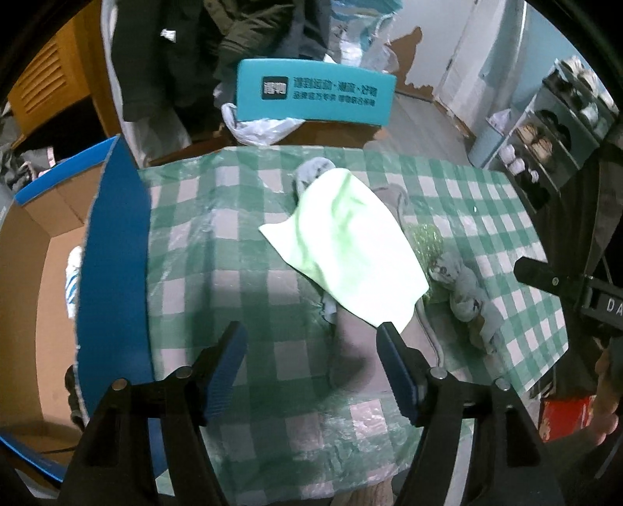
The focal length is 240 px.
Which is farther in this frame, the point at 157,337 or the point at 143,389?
the point at 157,337

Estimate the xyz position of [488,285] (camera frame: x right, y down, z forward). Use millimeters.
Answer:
(259, 34, 276)

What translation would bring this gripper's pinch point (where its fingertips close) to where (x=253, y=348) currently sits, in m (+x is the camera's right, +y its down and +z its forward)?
(-0.049, 0.039, 0.062)

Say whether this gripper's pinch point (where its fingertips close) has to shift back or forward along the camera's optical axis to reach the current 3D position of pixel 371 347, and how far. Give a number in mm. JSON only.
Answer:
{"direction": "forward", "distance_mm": 57}

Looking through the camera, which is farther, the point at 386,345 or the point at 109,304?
the point at 109,304

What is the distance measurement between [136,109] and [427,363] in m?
0.62

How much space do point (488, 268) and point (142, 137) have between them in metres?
0.86

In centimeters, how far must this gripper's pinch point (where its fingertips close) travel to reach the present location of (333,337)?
9.5

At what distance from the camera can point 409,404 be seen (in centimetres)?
6.6

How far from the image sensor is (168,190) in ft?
0.86

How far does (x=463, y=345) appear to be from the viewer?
0.23m

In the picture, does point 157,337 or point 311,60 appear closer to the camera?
point 157,337

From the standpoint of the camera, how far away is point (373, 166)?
313 mm

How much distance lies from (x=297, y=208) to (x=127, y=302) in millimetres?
195

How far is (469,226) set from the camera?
0.32m

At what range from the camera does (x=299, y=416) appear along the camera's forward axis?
0.571 ft

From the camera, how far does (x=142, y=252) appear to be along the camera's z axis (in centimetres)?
21.3

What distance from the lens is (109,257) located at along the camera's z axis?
0.14 metres

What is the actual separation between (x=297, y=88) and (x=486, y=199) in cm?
42.2

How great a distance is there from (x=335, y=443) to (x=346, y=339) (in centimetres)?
9.8

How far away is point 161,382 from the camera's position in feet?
0.22

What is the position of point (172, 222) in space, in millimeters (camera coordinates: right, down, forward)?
(-161, -47, 243)

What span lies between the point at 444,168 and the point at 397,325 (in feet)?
1.01

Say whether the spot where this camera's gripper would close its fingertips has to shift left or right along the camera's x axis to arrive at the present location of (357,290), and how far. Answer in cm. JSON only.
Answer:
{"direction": "right", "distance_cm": 3.9}

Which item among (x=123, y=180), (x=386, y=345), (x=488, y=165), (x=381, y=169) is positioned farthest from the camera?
(x=488, y=165)

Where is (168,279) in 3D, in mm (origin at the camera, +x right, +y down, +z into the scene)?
(-145, 17, 212)

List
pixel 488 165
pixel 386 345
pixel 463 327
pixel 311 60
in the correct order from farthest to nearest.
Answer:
1. pixel 488 165
2. pixel 311 60
3. pixel 463 327
4. pixel 386 345
